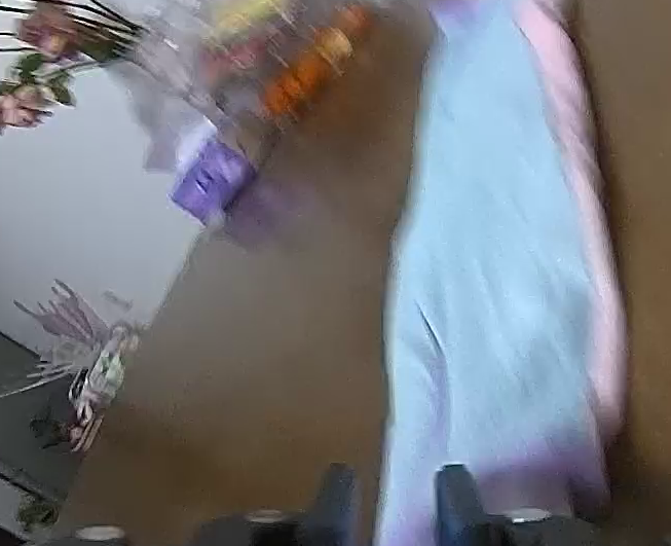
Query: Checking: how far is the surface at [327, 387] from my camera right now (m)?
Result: 0.355 m
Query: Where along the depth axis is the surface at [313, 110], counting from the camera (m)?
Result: 0.887 m
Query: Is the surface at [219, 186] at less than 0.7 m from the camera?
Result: no
